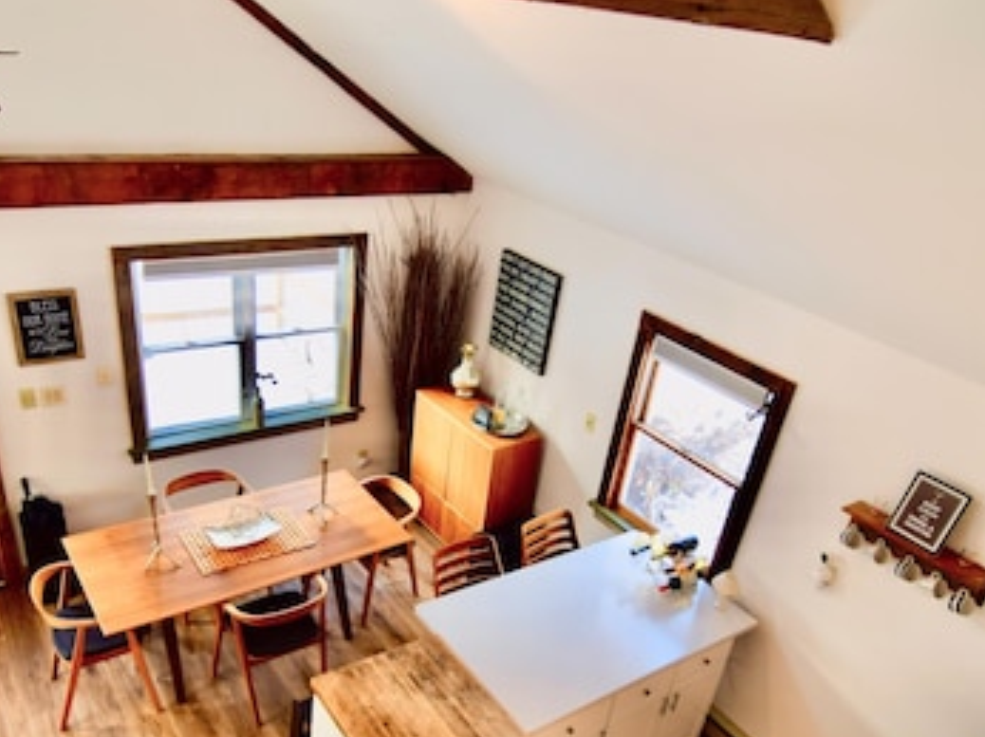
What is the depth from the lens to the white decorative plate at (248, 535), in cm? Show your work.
Opposite edges: (208, 542), (281, 524)
Physical size across the view ≈ 38.6 cm
Size in the image = √((281 − 208)² + (542 − 524)²) = 75 px
Focal length ≈ 860 px
Depth = focal length × physical size ÷ size in the image = 860 × 38.6 ÷ 75 = 442.6 cm
